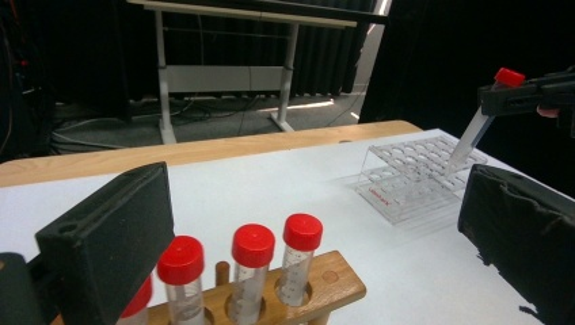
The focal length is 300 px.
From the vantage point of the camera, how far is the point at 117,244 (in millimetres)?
62

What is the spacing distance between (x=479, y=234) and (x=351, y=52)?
275.4 cm

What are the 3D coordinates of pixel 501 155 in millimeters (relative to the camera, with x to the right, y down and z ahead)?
(732, -29, 1003)

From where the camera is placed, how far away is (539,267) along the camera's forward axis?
0.063m

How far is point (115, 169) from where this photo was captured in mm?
415

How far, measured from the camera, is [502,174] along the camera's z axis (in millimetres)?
77

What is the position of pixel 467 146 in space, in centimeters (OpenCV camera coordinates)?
(18.3, -1.7, 29.9)

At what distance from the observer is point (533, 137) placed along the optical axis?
0.909m

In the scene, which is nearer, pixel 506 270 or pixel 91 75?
pixel 506 270

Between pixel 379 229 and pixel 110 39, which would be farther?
pixel 110 39

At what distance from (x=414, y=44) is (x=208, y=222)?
1.367 metres

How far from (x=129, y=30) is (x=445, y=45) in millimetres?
1747

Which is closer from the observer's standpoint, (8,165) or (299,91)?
(8,165)

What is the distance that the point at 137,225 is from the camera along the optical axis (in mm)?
70

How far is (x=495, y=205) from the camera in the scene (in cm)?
7.3

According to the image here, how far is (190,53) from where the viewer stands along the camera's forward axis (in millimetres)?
1852

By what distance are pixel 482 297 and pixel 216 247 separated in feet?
0.904

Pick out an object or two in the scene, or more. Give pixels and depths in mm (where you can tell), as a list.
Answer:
- wooden rack [332,278]: 187 mm
- clear plastic rack [414,183]
